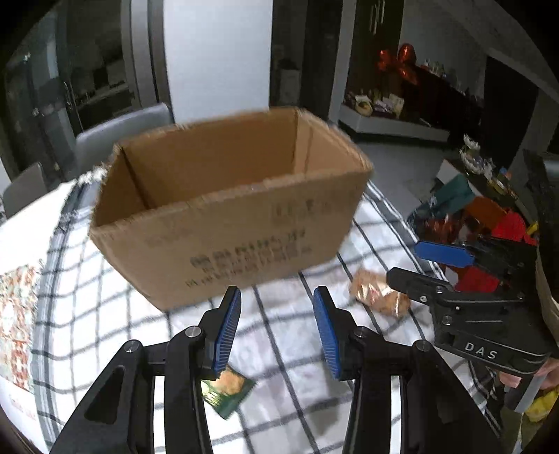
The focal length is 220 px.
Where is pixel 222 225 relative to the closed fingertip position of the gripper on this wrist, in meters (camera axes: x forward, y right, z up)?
(0.017, -0.038, 0.043)

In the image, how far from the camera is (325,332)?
0.275 ft

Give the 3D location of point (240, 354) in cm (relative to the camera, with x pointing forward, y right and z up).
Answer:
(20.1, -3.8, -12.4)

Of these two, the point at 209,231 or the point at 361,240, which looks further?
the point at 361,240

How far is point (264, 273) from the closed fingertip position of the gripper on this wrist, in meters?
0.101

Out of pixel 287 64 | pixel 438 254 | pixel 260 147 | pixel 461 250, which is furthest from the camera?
pixel 287 64

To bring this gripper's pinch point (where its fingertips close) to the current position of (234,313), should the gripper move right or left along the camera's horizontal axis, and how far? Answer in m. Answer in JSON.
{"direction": "left", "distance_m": 0.020}

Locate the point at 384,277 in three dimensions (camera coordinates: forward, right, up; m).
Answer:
(0.227, 0.126, -0.047)

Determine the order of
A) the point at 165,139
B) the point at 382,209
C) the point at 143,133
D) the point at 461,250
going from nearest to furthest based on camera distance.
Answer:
the point at 461,250 < the point at 165,139 < the point at 382,209 < the point at 143,133

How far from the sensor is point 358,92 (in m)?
1.898

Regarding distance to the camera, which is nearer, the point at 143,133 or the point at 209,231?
the point at 209,231

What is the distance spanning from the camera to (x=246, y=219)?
0.151 metres

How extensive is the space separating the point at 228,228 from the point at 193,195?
164mm

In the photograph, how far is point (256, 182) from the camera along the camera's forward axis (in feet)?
1.017

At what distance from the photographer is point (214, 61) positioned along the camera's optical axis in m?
0.857

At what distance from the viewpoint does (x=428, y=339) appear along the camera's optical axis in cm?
20.3

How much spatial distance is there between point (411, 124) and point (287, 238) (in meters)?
2.788

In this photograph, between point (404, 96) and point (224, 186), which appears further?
point (404, 96)

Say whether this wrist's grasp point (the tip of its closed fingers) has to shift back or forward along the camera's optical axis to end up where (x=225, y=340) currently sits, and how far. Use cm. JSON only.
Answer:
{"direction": "back", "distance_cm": 5.2}

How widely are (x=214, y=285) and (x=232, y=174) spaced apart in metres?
0.154

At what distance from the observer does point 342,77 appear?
185.8cm

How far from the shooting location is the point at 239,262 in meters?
0.193

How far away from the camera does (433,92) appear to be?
1807mm

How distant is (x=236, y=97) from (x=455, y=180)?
3.979 feet

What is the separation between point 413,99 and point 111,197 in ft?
10.114

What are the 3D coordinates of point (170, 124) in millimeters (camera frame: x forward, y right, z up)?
(496, -302, 322)

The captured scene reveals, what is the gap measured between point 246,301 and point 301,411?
14.1 cm
